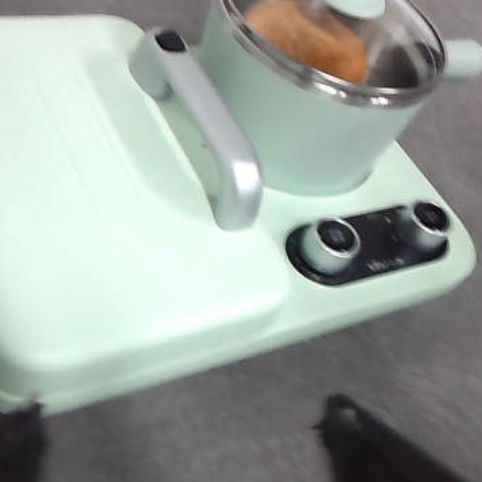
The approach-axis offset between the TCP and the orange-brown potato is 31.7 cm.
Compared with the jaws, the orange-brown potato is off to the right.
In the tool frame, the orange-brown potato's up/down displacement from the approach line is 7.5 cm up.
